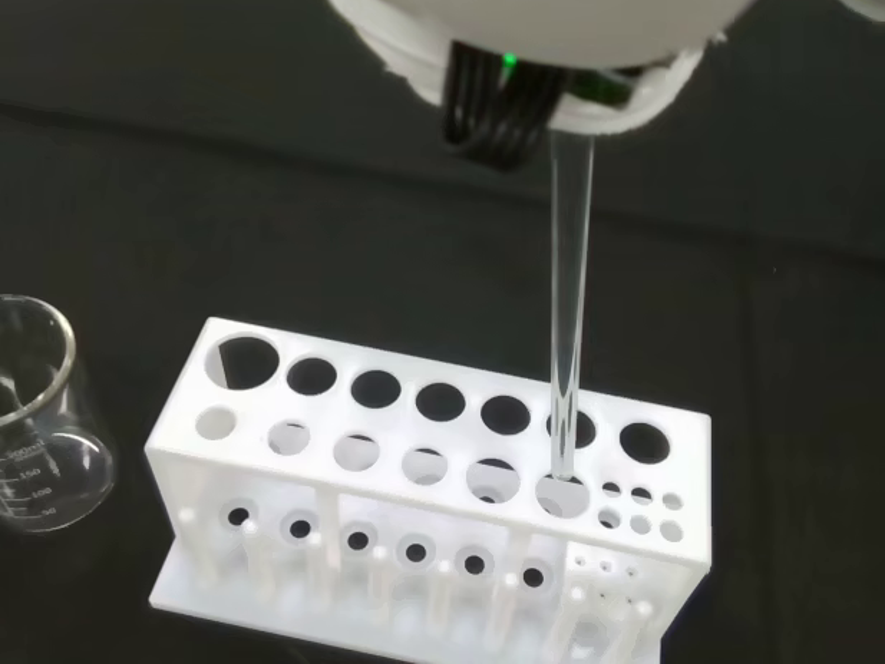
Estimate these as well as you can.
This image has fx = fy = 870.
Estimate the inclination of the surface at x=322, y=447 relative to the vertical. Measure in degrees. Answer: About 87 deg
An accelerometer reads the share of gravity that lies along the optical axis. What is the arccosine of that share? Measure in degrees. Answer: About 38 deg
